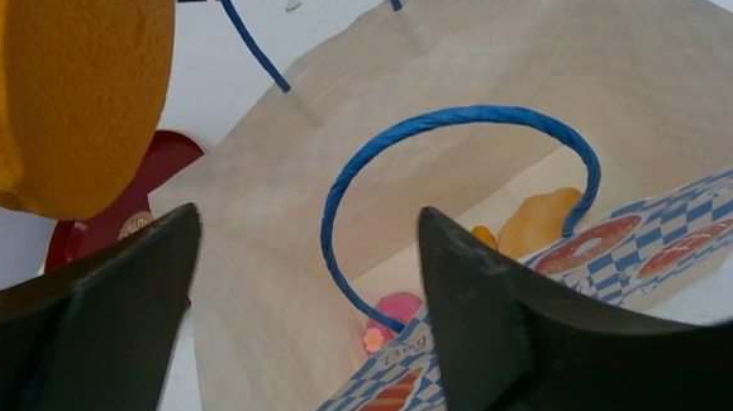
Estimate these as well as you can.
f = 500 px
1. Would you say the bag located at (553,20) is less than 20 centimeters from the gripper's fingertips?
no
